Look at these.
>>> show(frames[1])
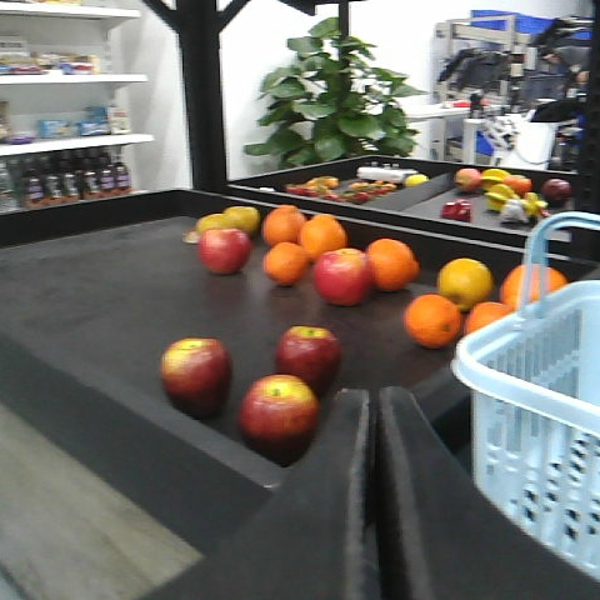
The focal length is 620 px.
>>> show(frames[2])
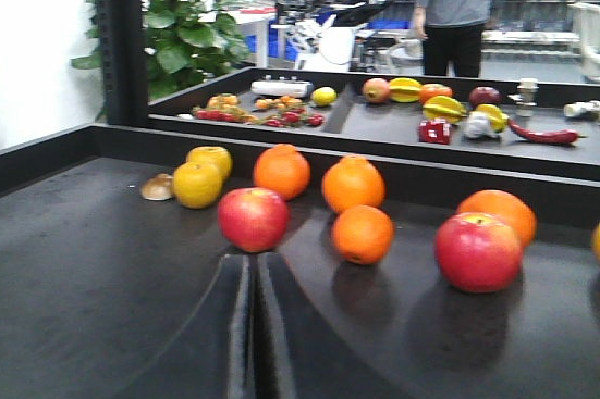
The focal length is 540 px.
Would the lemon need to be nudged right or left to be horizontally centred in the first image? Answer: Left.
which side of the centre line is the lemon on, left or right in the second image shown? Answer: Left.
